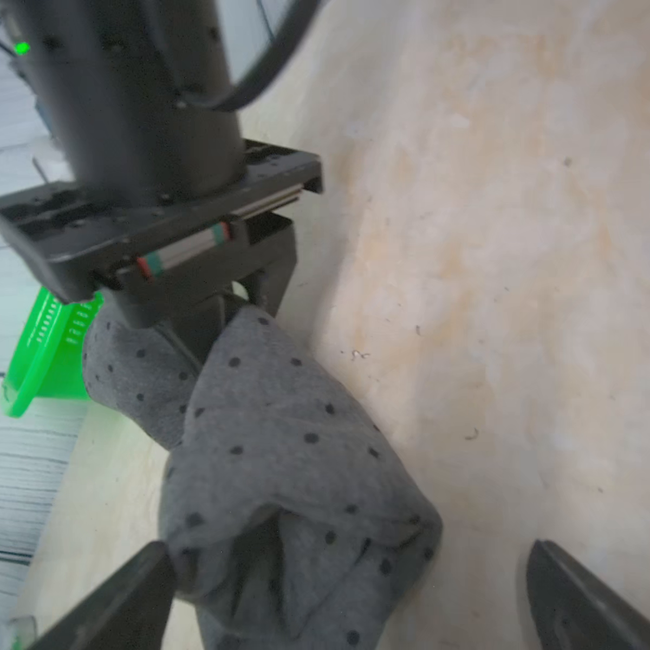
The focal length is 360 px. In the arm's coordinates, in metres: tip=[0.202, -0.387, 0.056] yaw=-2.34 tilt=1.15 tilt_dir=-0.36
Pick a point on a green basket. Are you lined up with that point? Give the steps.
Green basket: at (45, 373)
Spot straight below the gripper: (383, 546)
Offset right in the picture: about -0.272 m
Offset up in the picture: about 0.115 m
Picture right, in the arm's axes = (cos(yaw), sin(yaw)) = (cos(-2.34), sin(-2.34)) = (-0.696, -0.718)
Picture up, in the arm's axes = (-sin(yaw), cos(yaw)) = (0.718, -0.696)
Move = offset right * picture right + offset up * picture up = -0.272 * (-0.696, -0.718) + 0.115 * (0.718, -0.696) = (0.272, 0.115) m
New position = tip + move = (0.202, -0.387) + (0.272, 0.115) = (0.474, -0.272) m
Length of the move = sqrt(0.272^2 + 0.115^2) = 0.295 m
Lined up (within 0.02 m)? 0.295 >= 0.02, so no
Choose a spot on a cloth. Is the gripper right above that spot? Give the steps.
Cloth: at (273, 418)
Spot straight below the gripper: (383, 546)
Offset right in the picture: about -0.015 m
Offset up in the picture: about 0.031 m
Picture right, in the arm's axes = (cos(yaw), sin(yaw)) = (cos(-2.34), sin(-2.34)) = (-0.696, -0.718)
Picture up, in the arm's axes = (-sin(yaw), cos(yaw)) = (0.718, -0.696)
Move = offset right * picture right + offset up * picture up = -0.015 * (-0.696, -0.718) + 0.031 * (0.718, -0.696) = (0.033, -0.011) m
New position = tip + move = (0.202, -0.387) + (0.033, -0.011) = (0.235, -0.398) m
Length of the move = sqrt(0.033^2 + (-0.011)^2) = 0.035 m
Lined up (within 0.02 m)? 0.035 >= 0.02, so no
